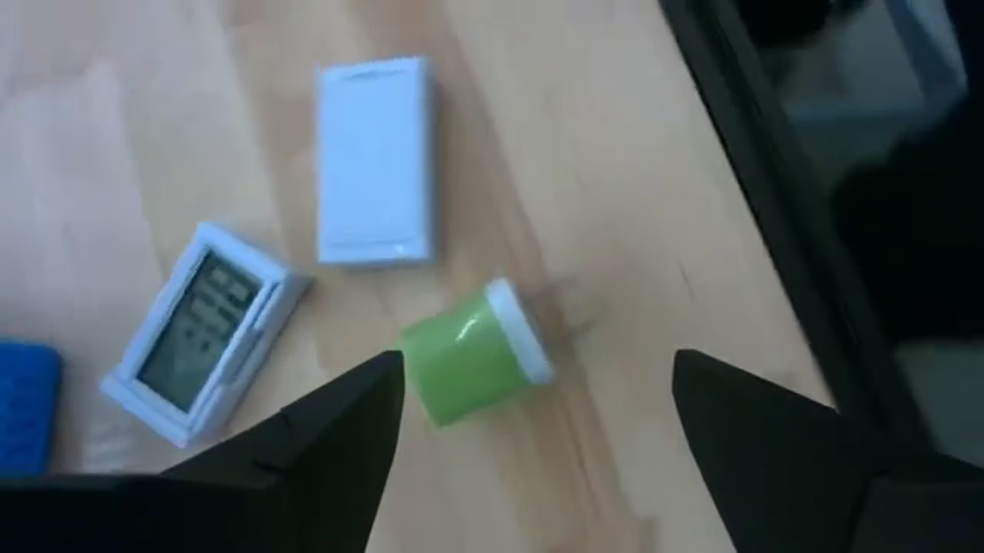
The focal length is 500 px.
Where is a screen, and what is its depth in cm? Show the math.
Position in the image: (197, 337)
Opposite edges: (161, 396), (234, 268)
Size in the image = sqrt((234 - 161)^2 + (396 - 268)^2) = 147 px
True size: about 4.5 cm
Distance = focal length * true size / size in the image = 500 * 4.5 / 147 = 15.3 cm
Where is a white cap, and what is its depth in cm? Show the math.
Position in the image: (521, 332)
Opposite edges: (494, 282), (544, 383)
Size in the image = sqrt((544 - 494)^2 + (383 - 282)^2) = 113 px
True size: about 2.9 cm
Distance = focal length * true size / size in the image = 500 * 2.9 / 113 = 12.8 cm
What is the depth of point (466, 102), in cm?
15.8
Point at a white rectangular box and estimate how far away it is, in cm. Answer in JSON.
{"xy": [372, 160], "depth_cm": 14.4}
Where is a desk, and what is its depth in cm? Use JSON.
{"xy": [615, 201], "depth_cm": 15.0}
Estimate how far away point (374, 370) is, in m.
0.093
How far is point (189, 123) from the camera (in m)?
0.170
